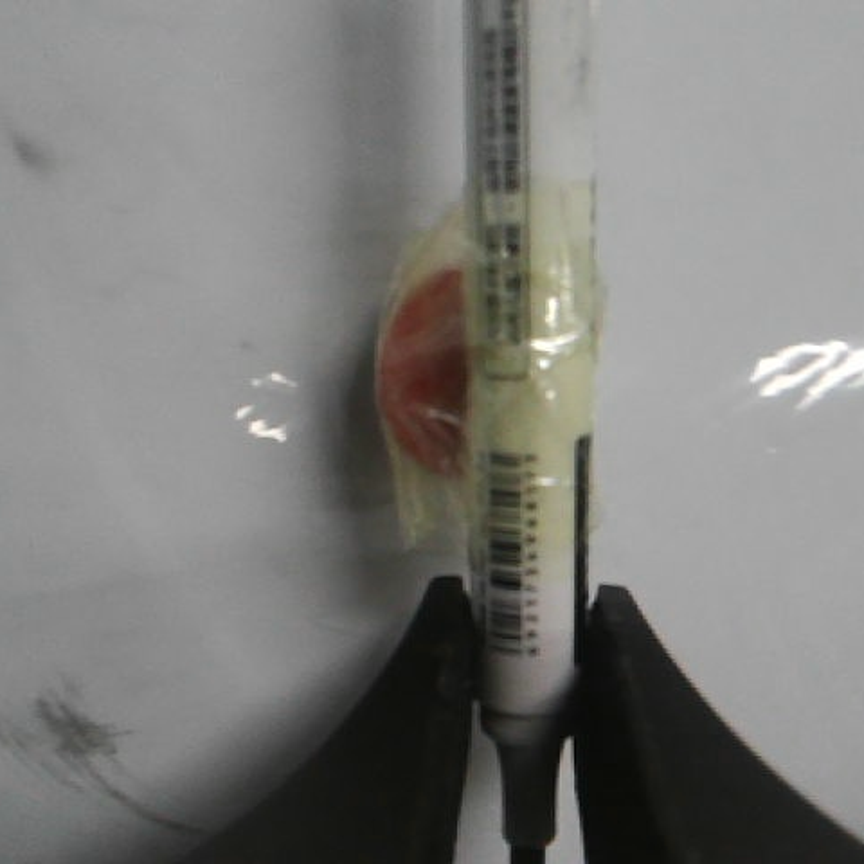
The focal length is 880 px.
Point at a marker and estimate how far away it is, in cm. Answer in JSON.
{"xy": [533, 305], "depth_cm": 9.6}
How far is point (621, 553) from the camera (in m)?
0.151
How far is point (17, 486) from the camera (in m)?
0.118
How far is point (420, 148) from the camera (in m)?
0.131
